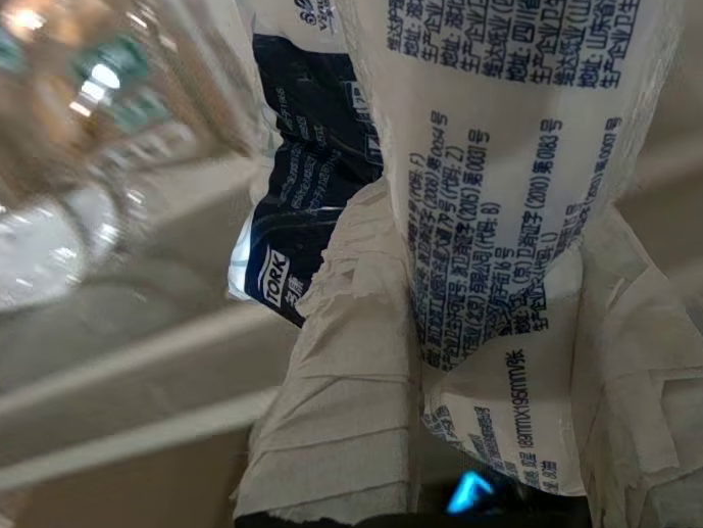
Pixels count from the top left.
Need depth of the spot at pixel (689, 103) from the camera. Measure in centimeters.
Approximately 31.0 cm
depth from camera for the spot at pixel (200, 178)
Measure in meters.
Approximately 0.515 m
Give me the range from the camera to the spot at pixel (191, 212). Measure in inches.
Approximately 21.1 in
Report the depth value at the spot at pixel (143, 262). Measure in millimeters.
Approximately 567 mm
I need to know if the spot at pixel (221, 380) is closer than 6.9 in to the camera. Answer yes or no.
No
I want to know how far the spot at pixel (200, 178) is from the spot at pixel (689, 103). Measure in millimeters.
Approximately 351 mm
